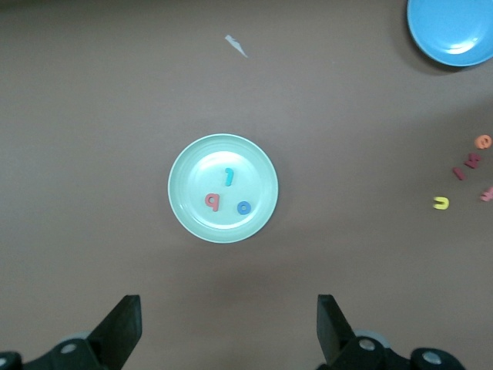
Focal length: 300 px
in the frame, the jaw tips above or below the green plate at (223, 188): below
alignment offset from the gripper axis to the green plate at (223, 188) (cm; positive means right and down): -4, -3
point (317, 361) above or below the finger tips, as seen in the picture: below
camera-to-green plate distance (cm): 56
